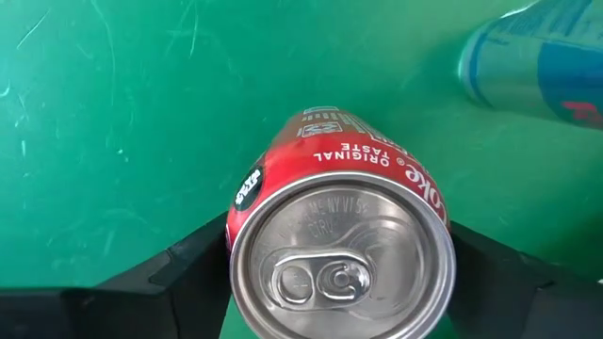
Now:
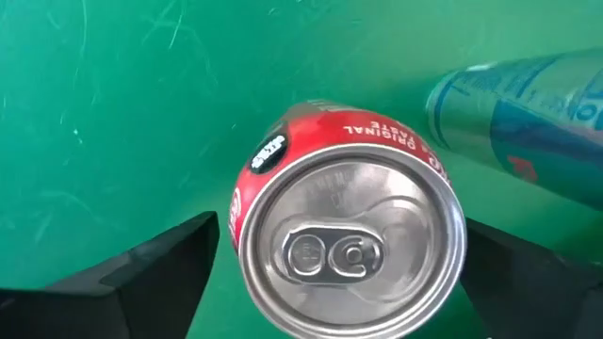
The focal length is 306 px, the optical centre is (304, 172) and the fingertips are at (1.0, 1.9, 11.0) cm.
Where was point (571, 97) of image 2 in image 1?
out of view
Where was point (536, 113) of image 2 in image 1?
[593, 48]
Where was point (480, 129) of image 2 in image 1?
[526, 79]
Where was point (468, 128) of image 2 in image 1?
[512, 80]
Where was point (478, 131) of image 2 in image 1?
[523, 81]
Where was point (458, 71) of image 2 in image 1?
[491, 20]
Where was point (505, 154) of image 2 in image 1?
[560, 101]
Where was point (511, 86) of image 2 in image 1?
[557, 23]
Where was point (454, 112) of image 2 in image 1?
[493, 66]
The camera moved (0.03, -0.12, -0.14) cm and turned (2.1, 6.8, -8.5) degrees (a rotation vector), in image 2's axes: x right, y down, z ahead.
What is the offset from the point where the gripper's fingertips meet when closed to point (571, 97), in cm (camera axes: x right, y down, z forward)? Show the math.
Match in image 1: out of view, so can't triangulate
Depth ≈ 9.2 cm
Right of the camera ≈ 8.2 cm
Down from the camera ≈ -2.3 cm
Offset = (right, down, depth) - fingertips = (8.2, -2.3, 9.2) - (1.0, 1.9, 11.0) = (7.2, -4.2, -1.8) cm
Is that point where the fingertips would close? no
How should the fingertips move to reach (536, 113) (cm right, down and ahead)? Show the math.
Match in image 1: (593, 48)
Lens distortion: small
With the camera's turn undone = (593, 48) rotated by (-2.1, -6.8, 8.5) degrees = (541, 109)
Disparity in x = 541 - 536 = 5 px, too small to triangulate
Depth ≈ 10.3 cm
Right of the camera = (x - centre x) · depth / focal length = (536 - 304) · 10.3 / 306 = 7.8 cm
Down from the camera = (y - centre y) · depth / focal length = (113 - 172) · 10.3 / 306 = -2.0 cm
Offset = (right, down, depth) - fingertips = (7.8, -2.0, 10.3) - (1.0, 1.9, 11.0) = (6.8, -3.9, -0.7) cm
Is that point where the fingertips would close? no
